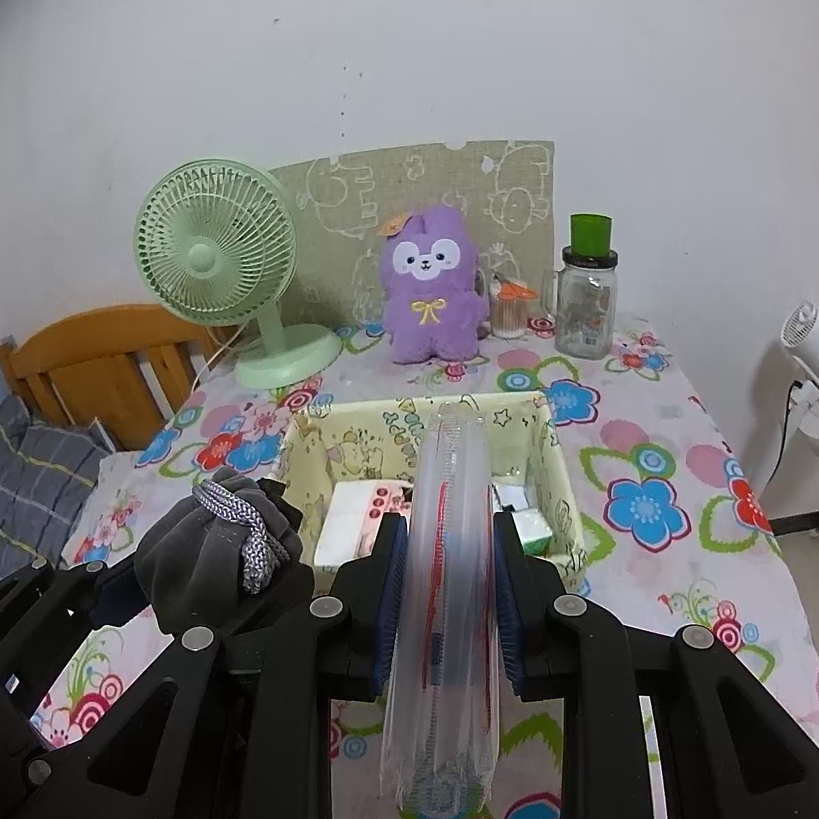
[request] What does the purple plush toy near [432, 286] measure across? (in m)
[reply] ~0.121 metres
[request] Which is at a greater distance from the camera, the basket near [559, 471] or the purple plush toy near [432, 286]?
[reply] the purple plush toy
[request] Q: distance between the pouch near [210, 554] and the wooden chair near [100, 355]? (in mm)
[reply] ~941 millimetres
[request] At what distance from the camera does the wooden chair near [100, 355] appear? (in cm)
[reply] ~70.2 centimetres
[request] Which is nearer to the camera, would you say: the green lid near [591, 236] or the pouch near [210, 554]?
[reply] the pouch
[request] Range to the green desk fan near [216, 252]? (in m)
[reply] ~0.390 metres
